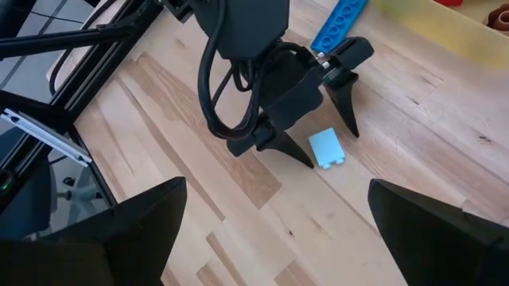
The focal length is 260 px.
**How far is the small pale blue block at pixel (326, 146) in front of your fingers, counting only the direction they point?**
19.5 centimeters.

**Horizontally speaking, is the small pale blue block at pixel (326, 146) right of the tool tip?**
Yes.

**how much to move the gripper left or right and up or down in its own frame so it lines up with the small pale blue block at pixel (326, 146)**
7.3 centimeters right, then 5.6 centimeters down.

